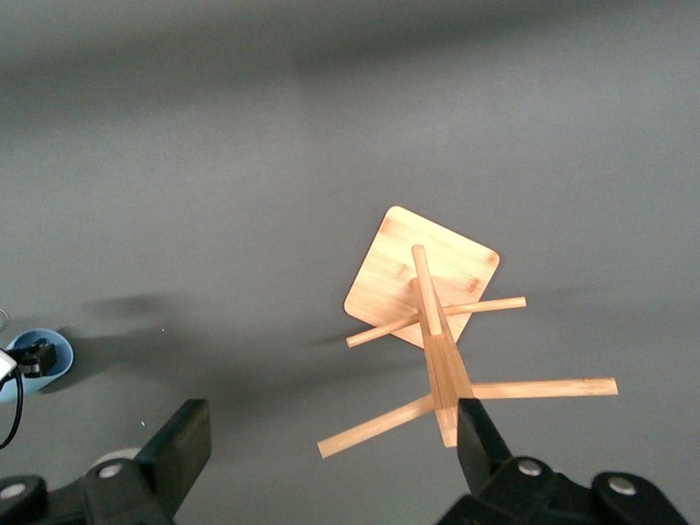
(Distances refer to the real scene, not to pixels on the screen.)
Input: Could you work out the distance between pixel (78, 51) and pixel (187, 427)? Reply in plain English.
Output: Around 63.8 cm.
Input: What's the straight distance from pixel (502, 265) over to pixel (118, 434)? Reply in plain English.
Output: Roughly 63.7 cm in a straight line.
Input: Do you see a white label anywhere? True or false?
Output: false
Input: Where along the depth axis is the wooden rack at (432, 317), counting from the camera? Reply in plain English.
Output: I'd say 34.9 cm.
